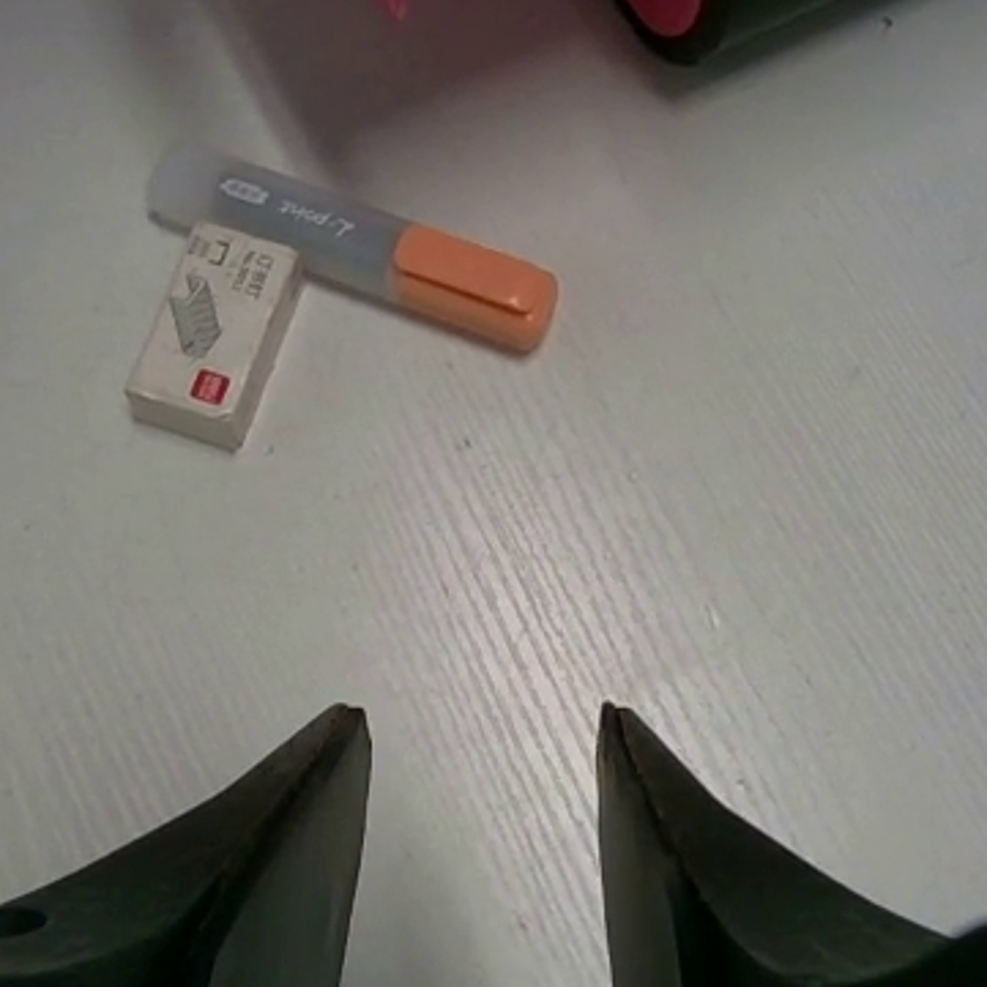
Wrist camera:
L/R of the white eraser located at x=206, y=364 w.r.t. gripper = left
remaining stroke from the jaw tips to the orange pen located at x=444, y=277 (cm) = 17.4
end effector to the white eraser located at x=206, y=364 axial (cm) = 14.7
